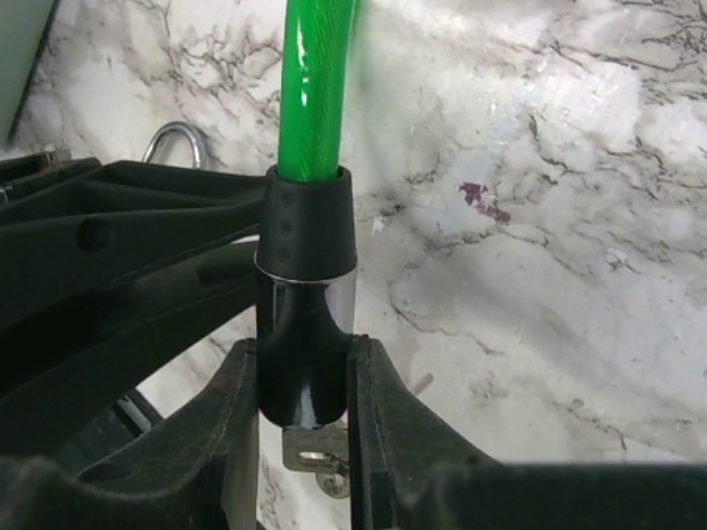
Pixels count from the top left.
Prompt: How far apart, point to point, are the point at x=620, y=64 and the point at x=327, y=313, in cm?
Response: 16.1

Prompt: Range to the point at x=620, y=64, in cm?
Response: 21.9

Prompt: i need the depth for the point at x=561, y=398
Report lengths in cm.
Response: 23.6

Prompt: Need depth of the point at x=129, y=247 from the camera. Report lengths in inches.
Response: 5.9

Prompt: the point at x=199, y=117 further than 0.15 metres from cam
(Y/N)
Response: Y

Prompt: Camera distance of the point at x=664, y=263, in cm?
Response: 21.5

